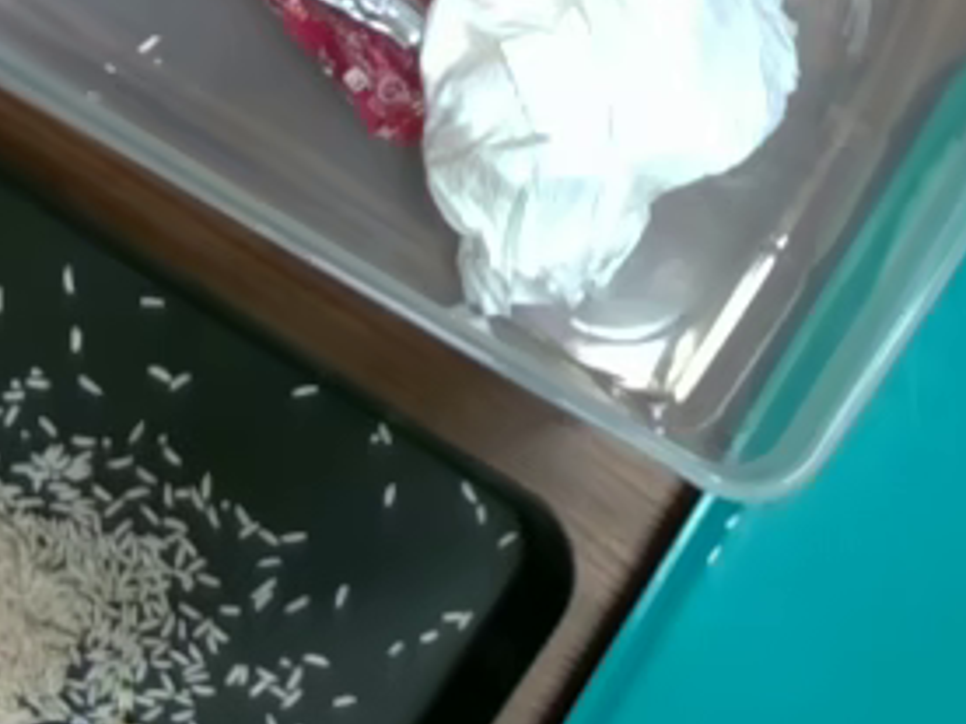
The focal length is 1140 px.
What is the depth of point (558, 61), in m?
0.290
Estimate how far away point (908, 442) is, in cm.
36.8
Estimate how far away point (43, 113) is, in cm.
31.2
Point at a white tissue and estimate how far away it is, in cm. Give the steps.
Pixel: (614, 33)
Opposite edges: (425, 34), (792, 34)
Span in pixels = 792 - 425 = 367 px
Real span ≈ 10.1 cm
Depth = focal length × real span / span in pixels = 1140 × 10.1 / 367 = 31.4 cm
